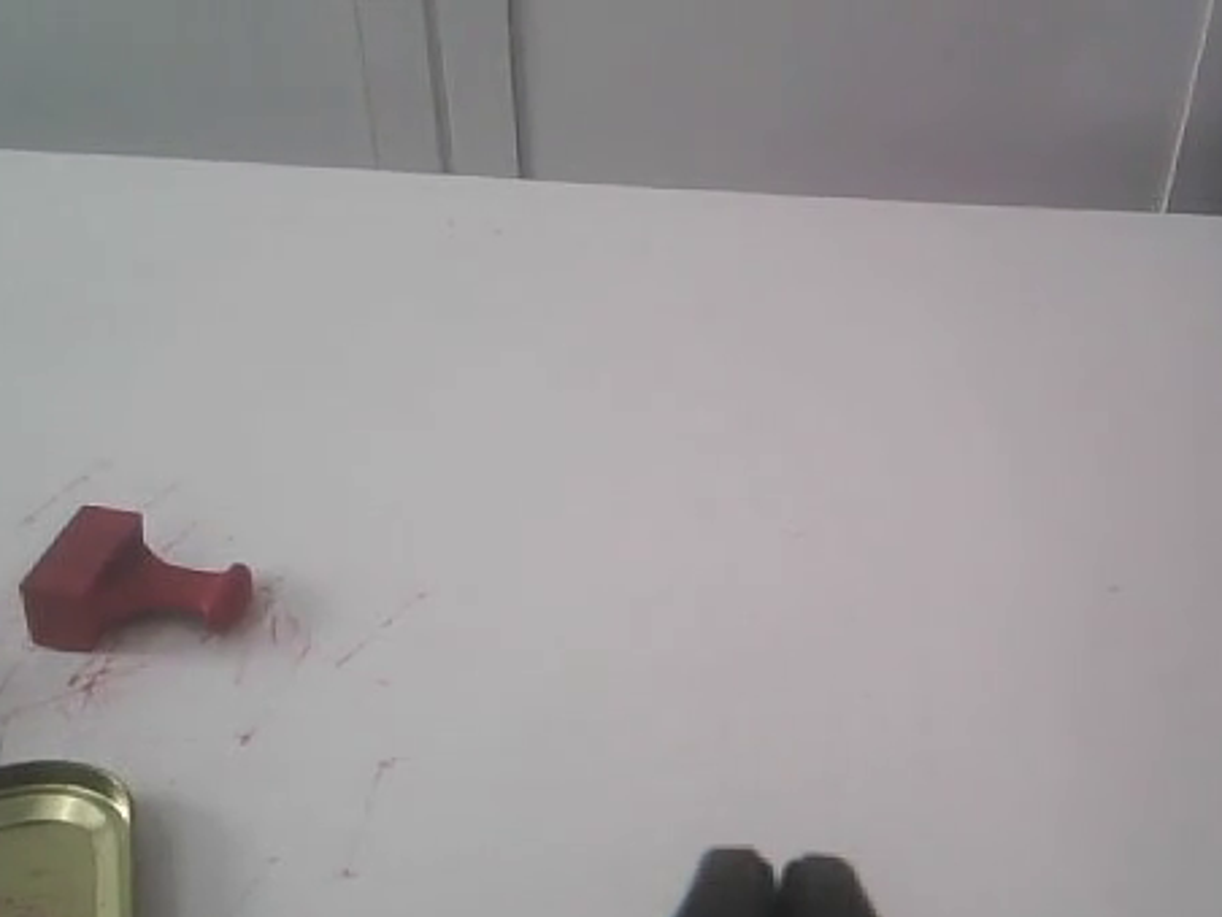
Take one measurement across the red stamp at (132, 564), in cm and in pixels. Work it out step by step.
Physical size ≈ 3.5 cm
Edge pixels: (125, 511), (141, 624)
Size in pixels = √((141 - 125)² + (624 - 511)²) = 114 px
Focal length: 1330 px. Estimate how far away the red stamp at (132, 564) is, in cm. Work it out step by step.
Depth = focal length · physical size / size in pixels = 1330 · 3.5 / 114 = 40.8 cm
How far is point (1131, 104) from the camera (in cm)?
76.1
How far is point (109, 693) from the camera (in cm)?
38.8
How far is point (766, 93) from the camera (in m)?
0.77
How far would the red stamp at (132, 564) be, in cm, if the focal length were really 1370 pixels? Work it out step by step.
Depth = focal length · physical size / size in pixels = 1370 · 3.5 / 114 = 42.1 cm
